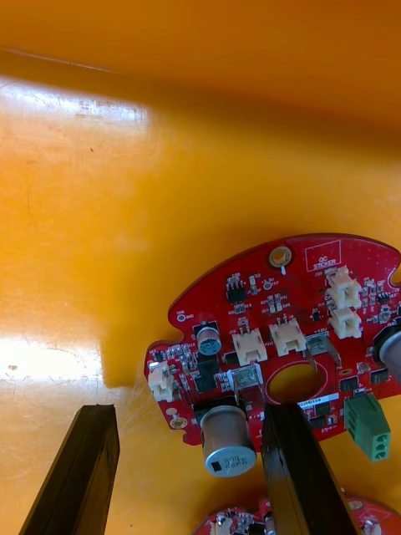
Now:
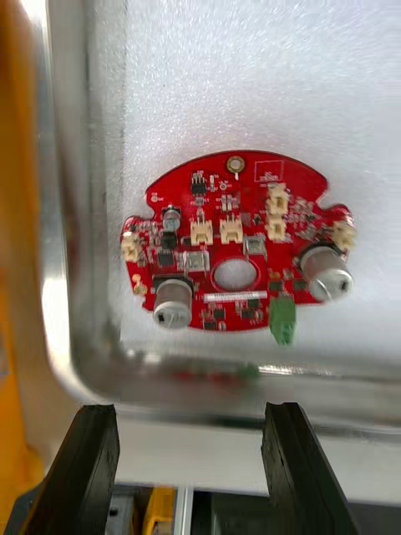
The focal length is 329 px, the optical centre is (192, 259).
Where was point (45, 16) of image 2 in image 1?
out of view
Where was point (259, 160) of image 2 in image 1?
moved
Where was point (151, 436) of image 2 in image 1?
out of view
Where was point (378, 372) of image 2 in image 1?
out of view
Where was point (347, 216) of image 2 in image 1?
out of view
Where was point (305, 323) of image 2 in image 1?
out of view
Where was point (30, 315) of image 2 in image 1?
out of view
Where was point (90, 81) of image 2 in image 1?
out of view
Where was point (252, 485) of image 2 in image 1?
out of view
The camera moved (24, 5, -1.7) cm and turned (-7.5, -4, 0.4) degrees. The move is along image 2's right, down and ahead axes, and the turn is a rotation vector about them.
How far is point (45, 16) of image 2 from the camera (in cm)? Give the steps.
Match in image 1: out of view, so can't triangulate
Depth ≈ 8.9 cm
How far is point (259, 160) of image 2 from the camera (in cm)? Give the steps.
Match in image 1: it moved, so can't triangulate
Depth ≈ 11.0 cm
